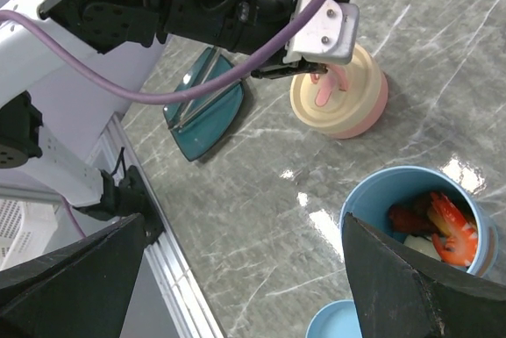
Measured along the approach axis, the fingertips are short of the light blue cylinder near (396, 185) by 12.7 centimetres.
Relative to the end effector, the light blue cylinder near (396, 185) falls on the right.
